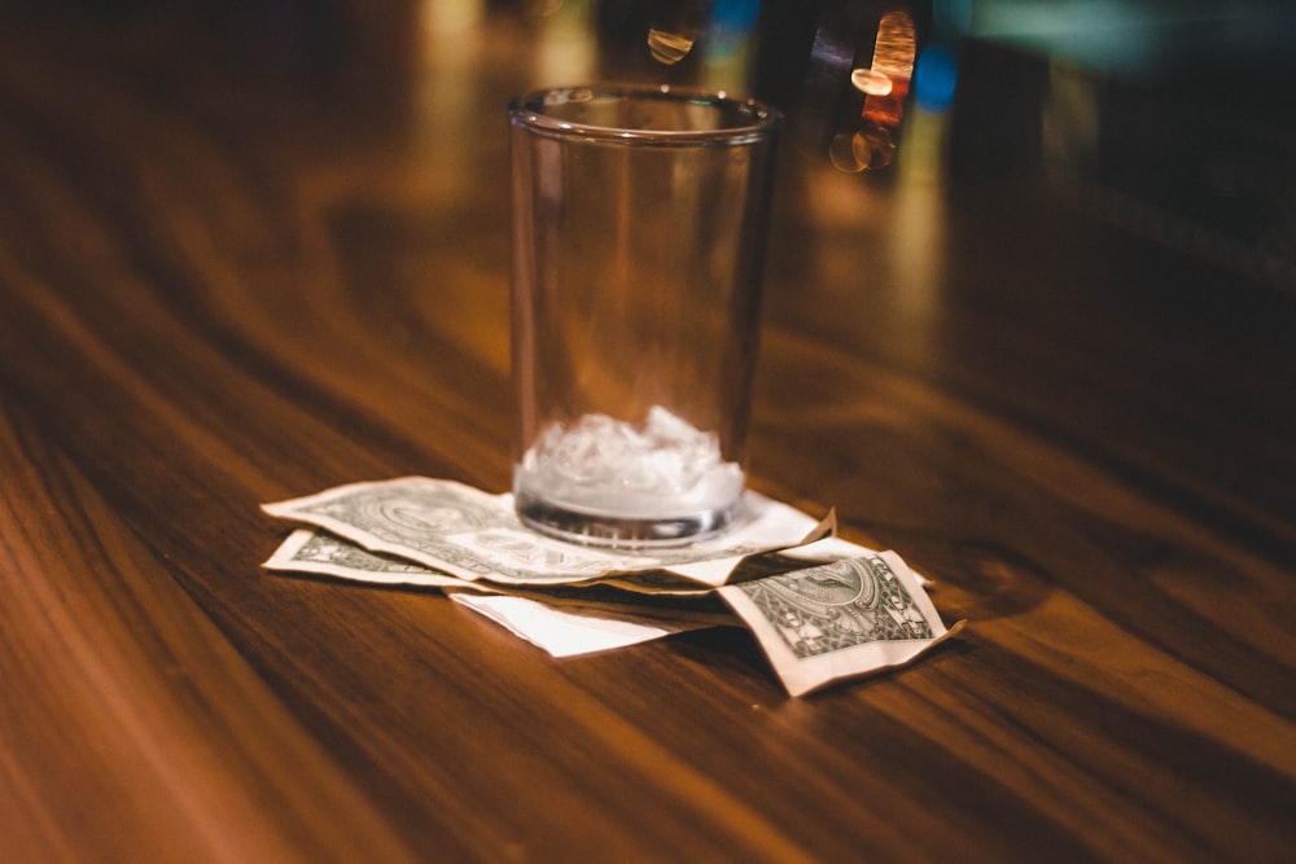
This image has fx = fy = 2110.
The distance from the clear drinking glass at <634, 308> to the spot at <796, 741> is 13.9 cm.
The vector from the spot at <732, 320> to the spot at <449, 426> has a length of 10.7 cm.
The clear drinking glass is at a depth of 52.8 cm.
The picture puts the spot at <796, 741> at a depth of 43.2 cm.
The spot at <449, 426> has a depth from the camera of 60.3 cm.
